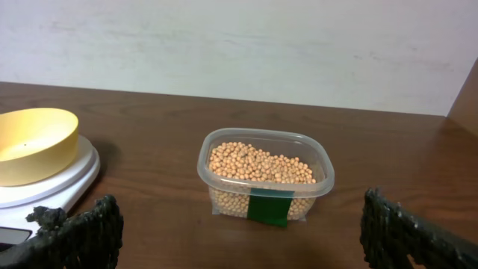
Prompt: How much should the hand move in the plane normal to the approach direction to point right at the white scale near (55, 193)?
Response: Left 21.1 centimetres; down 10.8 centimetres

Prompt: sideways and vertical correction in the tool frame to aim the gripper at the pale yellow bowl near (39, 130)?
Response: Left 27.3 centimetres; down 6.2 centimetres

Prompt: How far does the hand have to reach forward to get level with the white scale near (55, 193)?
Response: 15.1 centimetres

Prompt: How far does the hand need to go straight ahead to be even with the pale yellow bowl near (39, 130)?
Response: 22.7 centimetres

